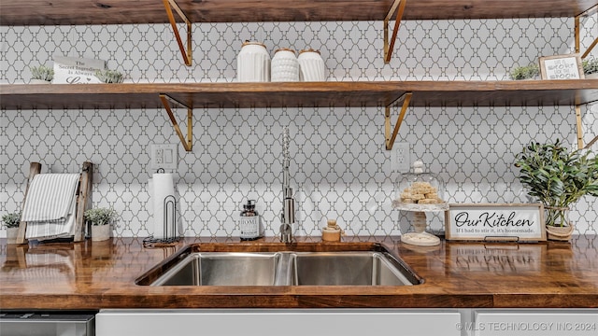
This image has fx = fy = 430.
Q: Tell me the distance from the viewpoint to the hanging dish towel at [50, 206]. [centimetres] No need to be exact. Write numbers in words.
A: one hundred eighty-four centimetres
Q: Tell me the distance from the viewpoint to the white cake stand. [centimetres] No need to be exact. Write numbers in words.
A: one hundred eighty centimetres
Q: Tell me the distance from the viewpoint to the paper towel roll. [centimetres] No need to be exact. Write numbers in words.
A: one hundred eighty-five centimetres
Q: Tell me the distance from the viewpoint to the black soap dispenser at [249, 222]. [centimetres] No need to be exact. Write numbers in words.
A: one hundred eighty-six centimetres
